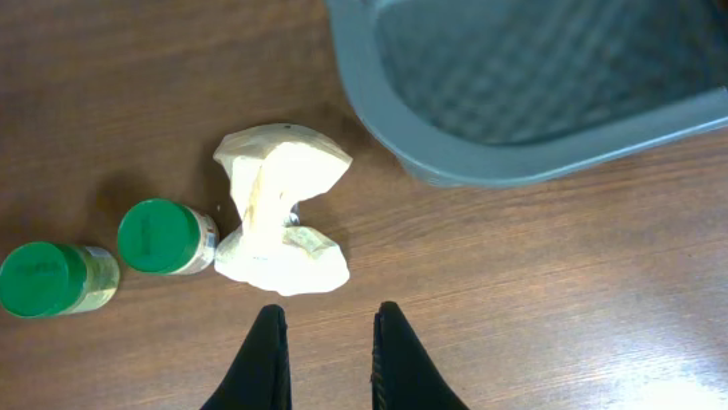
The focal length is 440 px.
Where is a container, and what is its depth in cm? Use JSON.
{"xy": [167, 233], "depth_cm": 38.2}
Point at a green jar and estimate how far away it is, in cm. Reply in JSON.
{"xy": [56, 280], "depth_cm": 37.6}
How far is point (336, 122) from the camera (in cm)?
48.4
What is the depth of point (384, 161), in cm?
47.2
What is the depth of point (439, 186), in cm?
46.2
